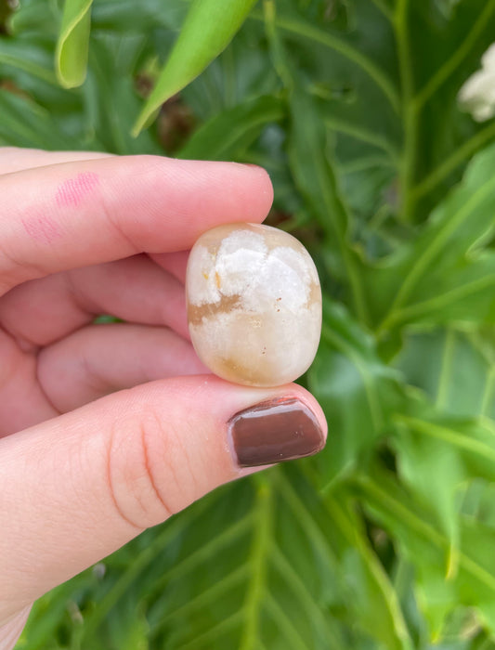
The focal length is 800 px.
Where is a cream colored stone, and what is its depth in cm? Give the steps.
Pixel: (253, 304)
Edge pixels: (234, 224), (273, 385)
Size in pixels = sqrt((273 - 234)**2 + (385 - 224)**2) = 166 px
True size ~ 2.6 cm
Distance = focal length * true size / size in pixels = 800 * 2.6 / 166 = 12.5 cm
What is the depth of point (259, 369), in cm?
12.7
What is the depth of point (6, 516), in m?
0.129
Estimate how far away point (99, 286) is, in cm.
17.3
